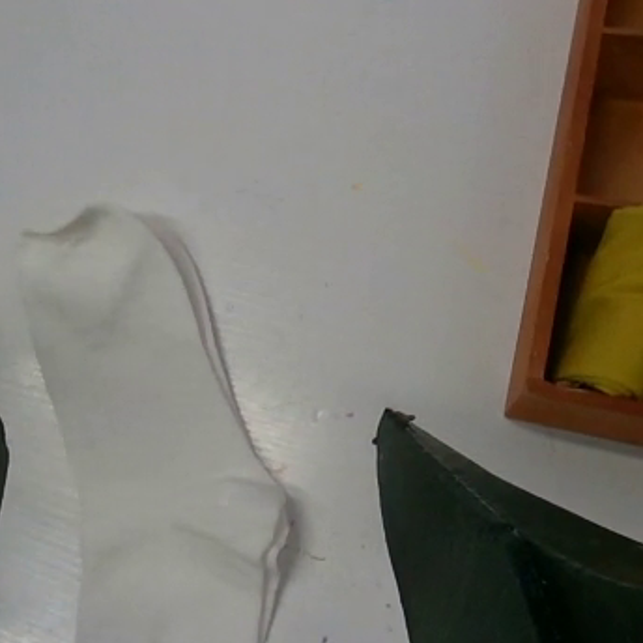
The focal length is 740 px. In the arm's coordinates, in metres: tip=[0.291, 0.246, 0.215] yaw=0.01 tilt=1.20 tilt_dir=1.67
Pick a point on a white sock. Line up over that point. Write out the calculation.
White sock: at (184, 511)
Where the gripper would land: (311, 518)
Error right in the picture ≈ -0.060 m
Error up in the picture ≈ 0.005 m
Picture right, in the arm's axes = (cos(yaw), sin(yaw)) = (cos(0.01), sin(0.01)) = (1.000, 0.010)
Picture up, in the arm's axes = (-sin(yaw), cos(yaw)) = (-0.010, 1.000)
Move = error right × picture right + error up × picture up = -0.060 × (1.000, 0.010) + 0.005 × (-0.010, 1.000) = (-0.060, 0.004) m
Target = tip + move = (0.291, 0.246) + (-0.060, 0.004) = (0.231, 0.250) m
Distance to move = √((-0.060)² + 0.004²) = 0.060 m
Already lined up (within 0.02 m)? 0.060 ≥ 0.02, so no
